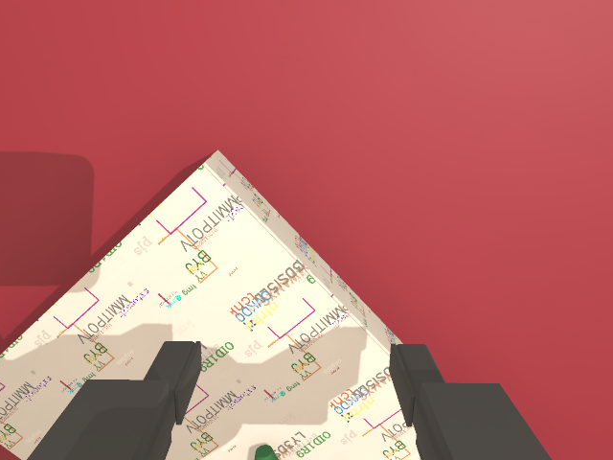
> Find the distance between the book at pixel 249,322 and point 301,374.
0.030 m
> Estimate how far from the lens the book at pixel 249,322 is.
0.187 m
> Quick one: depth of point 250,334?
0.188 m
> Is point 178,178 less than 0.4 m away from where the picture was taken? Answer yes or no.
yes
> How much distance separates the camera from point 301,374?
0.194 m
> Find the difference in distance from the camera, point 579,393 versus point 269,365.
0.036 m
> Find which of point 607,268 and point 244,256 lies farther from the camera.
point 607,268
